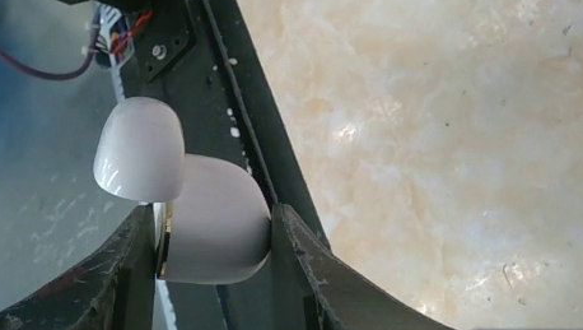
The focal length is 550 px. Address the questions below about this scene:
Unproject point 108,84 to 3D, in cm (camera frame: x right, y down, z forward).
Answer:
(-18.9, -8.2, 54.8)

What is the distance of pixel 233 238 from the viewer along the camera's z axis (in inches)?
5.30

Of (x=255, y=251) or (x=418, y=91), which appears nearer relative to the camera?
(x=255, y=251)

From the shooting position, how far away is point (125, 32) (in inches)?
21.20

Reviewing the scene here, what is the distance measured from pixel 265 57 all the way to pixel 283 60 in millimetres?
18

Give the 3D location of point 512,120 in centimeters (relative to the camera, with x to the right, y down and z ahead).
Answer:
(11.5, -2.4, 30.3)

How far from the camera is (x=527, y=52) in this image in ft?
0.994

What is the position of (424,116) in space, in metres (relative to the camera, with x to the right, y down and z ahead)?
(0.077, -0.029, 0.335)

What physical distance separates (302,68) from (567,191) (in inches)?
7.44

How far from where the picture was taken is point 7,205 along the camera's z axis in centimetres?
65.6

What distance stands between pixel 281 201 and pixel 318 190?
0.037 metres

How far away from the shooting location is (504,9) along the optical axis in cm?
31.3

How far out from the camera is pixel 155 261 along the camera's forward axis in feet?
0.426

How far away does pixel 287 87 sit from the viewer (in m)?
0.404

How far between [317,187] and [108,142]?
10.27 inches

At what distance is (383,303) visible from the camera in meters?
0.088

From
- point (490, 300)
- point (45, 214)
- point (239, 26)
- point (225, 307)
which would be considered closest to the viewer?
point (490, 300)

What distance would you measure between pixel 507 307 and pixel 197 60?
303mm

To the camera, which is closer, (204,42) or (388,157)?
(388,157)

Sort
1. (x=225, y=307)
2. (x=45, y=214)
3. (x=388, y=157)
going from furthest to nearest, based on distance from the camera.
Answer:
1. (x=45, y=214)
2. (x=225, y=307)
3. (x=388, y=157)

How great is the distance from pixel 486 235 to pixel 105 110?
0.390m

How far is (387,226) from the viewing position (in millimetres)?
341

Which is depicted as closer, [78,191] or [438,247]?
[438,247]
